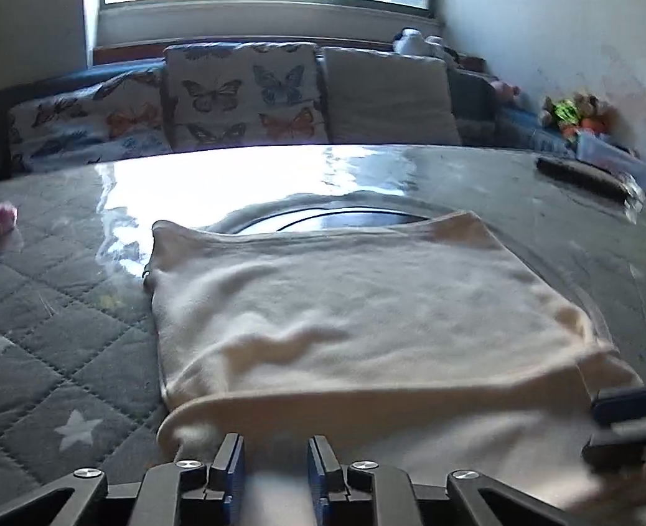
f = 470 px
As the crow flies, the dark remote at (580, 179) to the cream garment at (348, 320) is 22 inches.
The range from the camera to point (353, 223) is 16 inches.
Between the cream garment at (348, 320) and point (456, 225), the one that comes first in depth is the cream garment at (348, 320).
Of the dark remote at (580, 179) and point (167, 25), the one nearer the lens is the dark remote at (580, 179).
